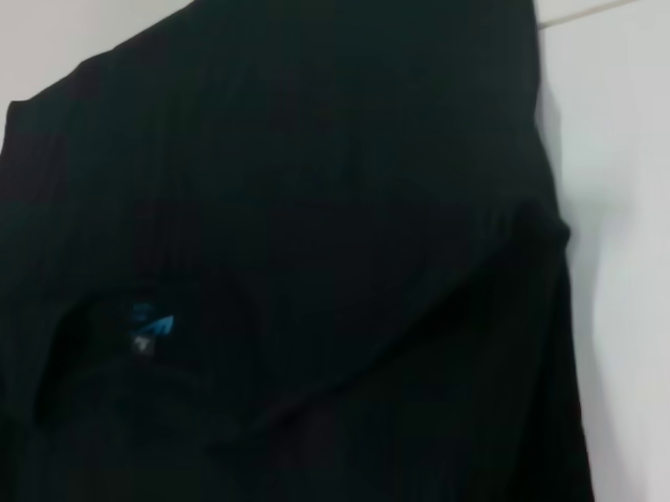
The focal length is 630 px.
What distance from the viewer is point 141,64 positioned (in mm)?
567

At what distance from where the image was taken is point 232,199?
0.42m

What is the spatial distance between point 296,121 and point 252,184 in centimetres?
5.1

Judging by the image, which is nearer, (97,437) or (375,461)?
(375,461)

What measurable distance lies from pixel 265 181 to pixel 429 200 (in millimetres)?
125

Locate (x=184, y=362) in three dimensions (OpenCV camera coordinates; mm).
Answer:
(-94, 67, 385)

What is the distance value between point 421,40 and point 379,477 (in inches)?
10.01

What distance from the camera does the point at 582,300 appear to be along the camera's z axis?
274 mm

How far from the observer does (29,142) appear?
0.62 metres

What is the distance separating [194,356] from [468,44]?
0.24 m

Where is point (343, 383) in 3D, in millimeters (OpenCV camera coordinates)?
(1, 66, 319)

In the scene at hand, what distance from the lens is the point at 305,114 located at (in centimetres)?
42.0

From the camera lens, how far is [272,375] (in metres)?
0.34

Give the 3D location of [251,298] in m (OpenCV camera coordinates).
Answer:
(-0.053, 0.027, 0.376)

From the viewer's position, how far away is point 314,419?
32.0cm

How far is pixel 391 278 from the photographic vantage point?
329 mm

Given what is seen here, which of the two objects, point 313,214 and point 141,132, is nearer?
point 313,214

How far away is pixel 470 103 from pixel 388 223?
80 millimetres

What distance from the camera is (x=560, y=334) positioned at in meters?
0.27

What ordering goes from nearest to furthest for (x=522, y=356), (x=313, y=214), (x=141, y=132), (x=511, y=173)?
1. (x=522, y=356)
2. (x=511, y=173)
3. (x=313, y=214)
4. (x=141, y=132)

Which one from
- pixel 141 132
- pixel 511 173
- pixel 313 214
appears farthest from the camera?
pixel 141 132

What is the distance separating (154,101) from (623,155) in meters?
0.38
